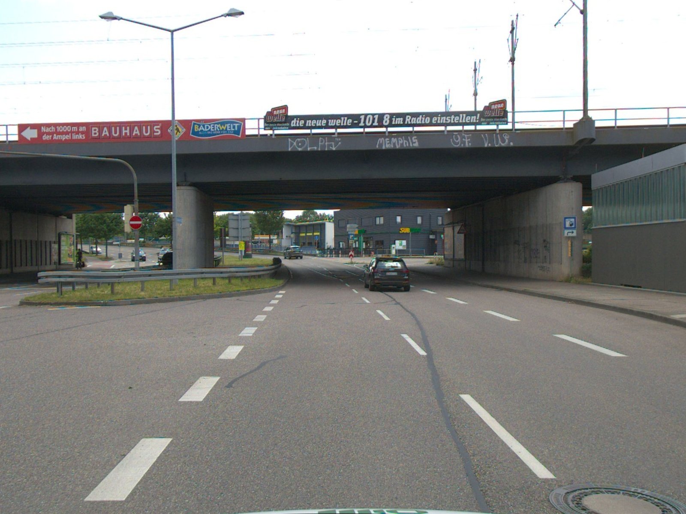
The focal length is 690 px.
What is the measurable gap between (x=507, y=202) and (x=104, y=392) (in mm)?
37830

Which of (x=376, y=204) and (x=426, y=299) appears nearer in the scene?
(x=426, y=299)

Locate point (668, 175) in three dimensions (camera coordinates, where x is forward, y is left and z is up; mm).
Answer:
(25531, -11957, 2847)

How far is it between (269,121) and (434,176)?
8979 millimetres

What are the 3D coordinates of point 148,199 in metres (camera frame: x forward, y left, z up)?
(47.57, 13.41, 3.79)

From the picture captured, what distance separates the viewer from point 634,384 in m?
8.85

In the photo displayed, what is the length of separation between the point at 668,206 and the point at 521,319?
11379mm

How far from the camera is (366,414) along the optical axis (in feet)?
22.4

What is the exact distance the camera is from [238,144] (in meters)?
34.9

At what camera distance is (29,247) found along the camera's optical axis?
2167 inches

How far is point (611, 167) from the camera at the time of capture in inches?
1399

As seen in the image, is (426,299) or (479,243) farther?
(479,243)

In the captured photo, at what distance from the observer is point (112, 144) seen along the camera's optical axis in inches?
1401

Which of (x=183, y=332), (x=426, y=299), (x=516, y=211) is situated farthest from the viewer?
(x=516, y=211)

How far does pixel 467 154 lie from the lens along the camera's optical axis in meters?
36.1

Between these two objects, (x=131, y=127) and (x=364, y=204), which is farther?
(x=364, y=204)

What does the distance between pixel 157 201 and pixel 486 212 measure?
23393 millimetres

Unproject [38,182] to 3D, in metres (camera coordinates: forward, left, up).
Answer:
(37.95, 16.79, 3.91)

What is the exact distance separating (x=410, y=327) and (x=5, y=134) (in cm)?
2890

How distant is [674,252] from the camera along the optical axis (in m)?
24.9

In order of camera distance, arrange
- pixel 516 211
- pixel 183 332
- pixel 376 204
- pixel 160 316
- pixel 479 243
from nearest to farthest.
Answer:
pixel 183 332 < pixel 160 316 < pixel 516 211 < pixel 479 243 < pixel 376 204

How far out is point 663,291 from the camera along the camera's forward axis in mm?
25367

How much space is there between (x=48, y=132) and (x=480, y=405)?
33.9 metres
